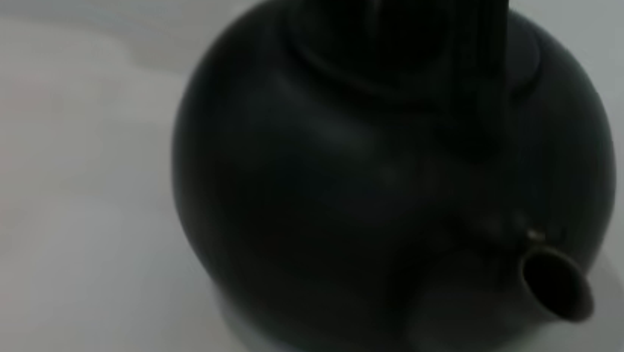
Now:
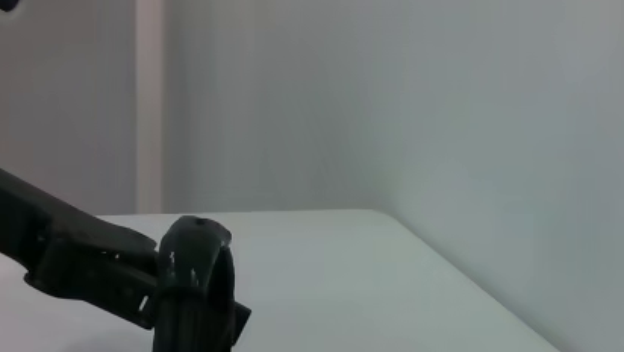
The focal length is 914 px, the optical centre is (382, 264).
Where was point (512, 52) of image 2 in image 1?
out of view
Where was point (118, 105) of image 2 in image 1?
out of view
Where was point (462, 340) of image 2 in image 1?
out of view
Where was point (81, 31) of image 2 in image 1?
out of view
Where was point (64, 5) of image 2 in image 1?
out of view
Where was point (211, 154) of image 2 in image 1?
out of view
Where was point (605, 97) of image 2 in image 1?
out of view
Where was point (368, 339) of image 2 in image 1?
out of view
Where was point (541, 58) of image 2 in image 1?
out of view
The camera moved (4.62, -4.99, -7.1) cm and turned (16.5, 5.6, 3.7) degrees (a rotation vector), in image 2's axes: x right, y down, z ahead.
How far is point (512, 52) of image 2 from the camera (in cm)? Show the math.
Same point in image 1: out of view, so can't triangulate
Depth by eye ≈ 62.9 cm
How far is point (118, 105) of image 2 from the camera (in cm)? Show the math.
Same point in image 1: out of view, so can't triangulate
Depth by eye ≈ 132.4 cm
